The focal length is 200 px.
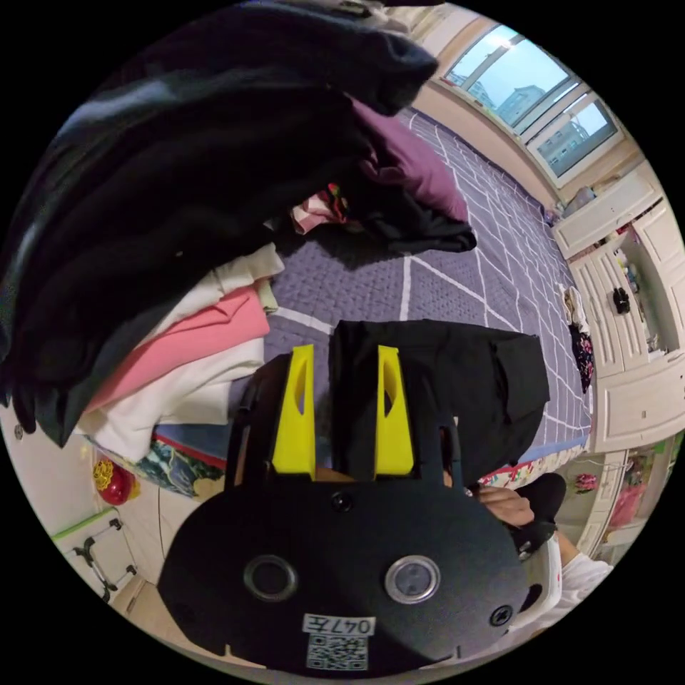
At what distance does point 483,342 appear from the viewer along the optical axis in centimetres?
26.3

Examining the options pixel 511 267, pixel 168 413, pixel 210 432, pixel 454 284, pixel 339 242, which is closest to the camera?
pixel 168 413

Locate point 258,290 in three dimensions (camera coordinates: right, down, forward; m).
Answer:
(-0.070, -0.046, 0.153)

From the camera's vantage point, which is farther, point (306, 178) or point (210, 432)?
point (210, 432)

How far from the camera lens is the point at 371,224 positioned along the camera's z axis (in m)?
0.168

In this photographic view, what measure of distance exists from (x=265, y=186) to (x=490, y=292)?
1.375 ft

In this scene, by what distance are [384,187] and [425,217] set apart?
7.9 centimetres

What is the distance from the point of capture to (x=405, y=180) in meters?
0.124

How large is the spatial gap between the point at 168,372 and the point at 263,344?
81mm

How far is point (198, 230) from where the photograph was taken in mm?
64

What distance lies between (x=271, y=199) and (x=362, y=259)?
0.166 m

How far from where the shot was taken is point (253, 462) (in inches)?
2.36

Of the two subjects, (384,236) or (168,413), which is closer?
(168,413)

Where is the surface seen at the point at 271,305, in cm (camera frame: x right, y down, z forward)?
(-6.3, -3.5, 16.5)

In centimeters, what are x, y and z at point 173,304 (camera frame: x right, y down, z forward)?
(-10.2, -2.5, 9.2)

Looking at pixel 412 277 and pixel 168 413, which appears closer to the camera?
pixel 168 413

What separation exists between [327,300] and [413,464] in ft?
0.548

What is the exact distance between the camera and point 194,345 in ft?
0.375

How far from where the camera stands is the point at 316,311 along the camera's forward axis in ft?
0.622

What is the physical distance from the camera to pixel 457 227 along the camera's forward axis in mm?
274

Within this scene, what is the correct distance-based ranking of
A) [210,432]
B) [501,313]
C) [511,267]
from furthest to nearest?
[511,267], [501,313], [210,432]

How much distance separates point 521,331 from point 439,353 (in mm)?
327

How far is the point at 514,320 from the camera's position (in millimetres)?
353
